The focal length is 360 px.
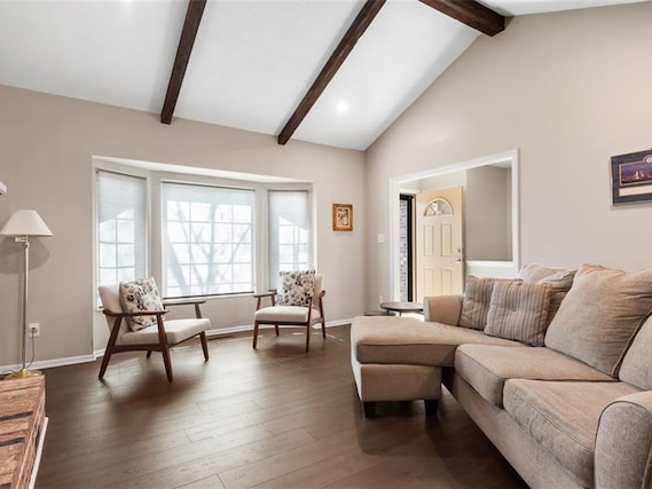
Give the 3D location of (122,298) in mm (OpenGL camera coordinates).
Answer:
(-1713, -453, -3046)

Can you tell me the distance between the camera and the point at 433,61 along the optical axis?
3918mm

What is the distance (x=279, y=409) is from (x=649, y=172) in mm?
3095

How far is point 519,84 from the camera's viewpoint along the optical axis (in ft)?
10.9

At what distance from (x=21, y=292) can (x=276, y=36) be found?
10.6 feet

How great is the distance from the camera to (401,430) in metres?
2.05

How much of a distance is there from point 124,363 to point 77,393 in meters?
0.70

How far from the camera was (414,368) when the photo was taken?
2170 millimetres

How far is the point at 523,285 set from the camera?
2.34m

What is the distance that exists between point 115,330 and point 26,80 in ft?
7.56

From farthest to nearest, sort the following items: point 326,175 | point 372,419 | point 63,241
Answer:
point 326,175
point 63,241
point 372,419

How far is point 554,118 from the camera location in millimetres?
3075

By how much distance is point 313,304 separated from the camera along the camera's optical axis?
4163 mm

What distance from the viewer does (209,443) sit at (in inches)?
76.9

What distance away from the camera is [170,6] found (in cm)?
282

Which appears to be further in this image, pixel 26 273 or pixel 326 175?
pixel 326 175

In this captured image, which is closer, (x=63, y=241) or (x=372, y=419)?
(x=372, y=419)

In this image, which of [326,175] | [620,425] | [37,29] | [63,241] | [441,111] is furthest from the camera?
[326,175]

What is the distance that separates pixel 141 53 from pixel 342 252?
3.21 metres

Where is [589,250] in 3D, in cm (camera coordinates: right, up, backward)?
(215, -5, -288)

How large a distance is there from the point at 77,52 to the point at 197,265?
8.02ft

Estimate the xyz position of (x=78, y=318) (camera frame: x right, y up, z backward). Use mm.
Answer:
(-2343, -706, -3440)

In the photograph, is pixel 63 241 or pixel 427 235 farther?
pixel 427 235
